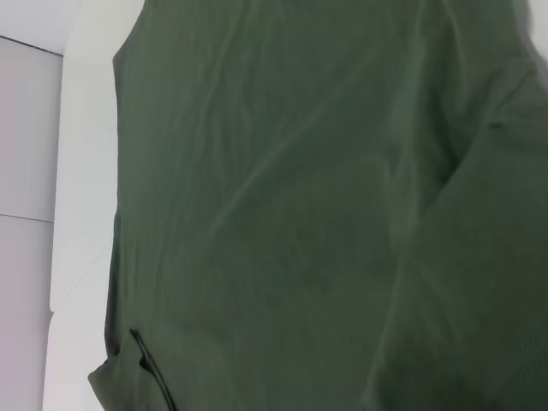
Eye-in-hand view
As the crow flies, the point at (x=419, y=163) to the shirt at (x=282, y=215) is 11.4 centimetres.
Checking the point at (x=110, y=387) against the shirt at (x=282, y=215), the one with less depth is the shirt at (x=282, y=215).
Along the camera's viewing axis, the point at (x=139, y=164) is 58.7 centimetres out.
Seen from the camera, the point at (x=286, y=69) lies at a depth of 35.3 centimetres.
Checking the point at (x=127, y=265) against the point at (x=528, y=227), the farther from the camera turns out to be the point at (x=127, y=265).
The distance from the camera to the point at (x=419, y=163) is 23.3 centimetres.
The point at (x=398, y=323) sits 23.1 centimetres from the camera.
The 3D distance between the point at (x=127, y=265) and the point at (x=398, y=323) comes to 39.7 centimetres.
